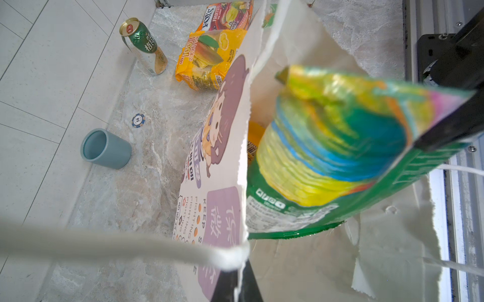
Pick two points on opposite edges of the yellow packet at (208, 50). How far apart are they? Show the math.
Actual size ≈ 15.5 cm
Opposite edges: (191, 87), (219, 30)
Size in pixels = sqrt((219 - 191)^2 + (87 - 30)^2) = 64 px
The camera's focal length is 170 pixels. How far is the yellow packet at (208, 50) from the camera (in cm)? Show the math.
Depth = focal length * actual size / size in pixels = 170 * 15.5 / 64 = 41.2 cm
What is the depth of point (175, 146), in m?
0.427
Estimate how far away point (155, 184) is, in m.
0.408
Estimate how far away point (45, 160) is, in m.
0.407
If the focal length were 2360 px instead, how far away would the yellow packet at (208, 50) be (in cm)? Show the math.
Depth = focal length * actual size / size in pixels = 2360 * 15.5 / 64 = 571.6 cm
